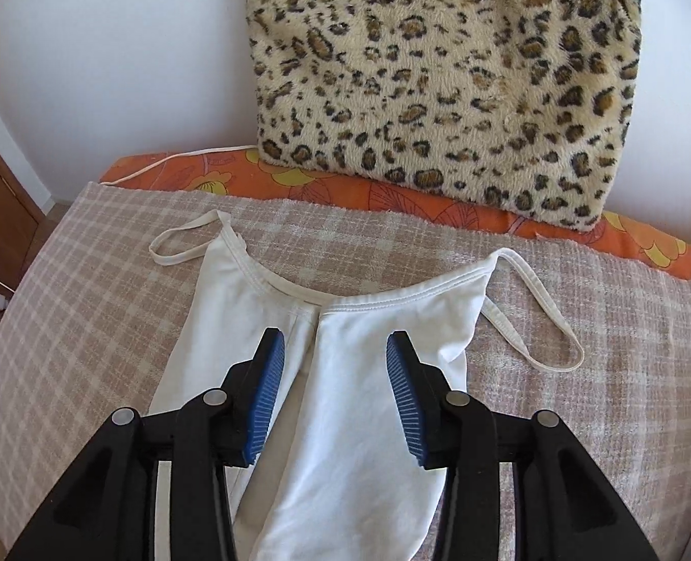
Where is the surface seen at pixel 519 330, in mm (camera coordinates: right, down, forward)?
(121, 37, 193)

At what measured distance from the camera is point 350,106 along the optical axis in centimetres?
25.1

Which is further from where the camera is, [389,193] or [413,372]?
[389,193]

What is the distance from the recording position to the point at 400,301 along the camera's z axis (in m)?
0.191

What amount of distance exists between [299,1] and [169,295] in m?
0.287

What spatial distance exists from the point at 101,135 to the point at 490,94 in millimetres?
802

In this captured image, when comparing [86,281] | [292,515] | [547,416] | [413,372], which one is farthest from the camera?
[86,281]

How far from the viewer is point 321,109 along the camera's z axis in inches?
10.32

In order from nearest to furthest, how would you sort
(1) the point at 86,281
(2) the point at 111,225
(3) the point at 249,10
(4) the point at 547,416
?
(4) the point at 547,416 → (3) the point at 249,10 → (1) the point at 86,281 → (2) the point at 111,225

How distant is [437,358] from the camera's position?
17.3 cm

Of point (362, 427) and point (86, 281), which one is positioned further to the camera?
point (86, 281)

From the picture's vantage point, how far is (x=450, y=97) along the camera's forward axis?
215mm

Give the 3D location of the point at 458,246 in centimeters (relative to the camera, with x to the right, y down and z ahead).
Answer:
(8.9, -2.6, 23.6)

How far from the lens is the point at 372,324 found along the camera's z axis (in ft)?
0.621

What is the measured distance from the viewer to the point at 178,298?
0.240 meters

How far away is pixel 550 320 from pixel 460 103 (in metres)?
0.182

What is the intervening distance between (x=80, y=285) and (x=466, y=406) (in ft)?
1.268

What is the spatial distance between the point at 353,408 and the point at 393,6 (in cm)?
29.6

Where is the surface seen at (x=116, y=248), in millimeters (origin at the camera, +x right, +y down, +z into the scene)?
(-259, -32, 288)

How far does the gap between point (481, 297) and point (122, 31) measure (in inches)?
23.98

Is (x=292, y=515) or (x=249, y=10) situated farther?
(x=249, y=10)

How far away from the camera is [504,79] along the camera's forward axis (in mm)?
189

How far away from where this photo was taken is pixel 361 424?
170mm
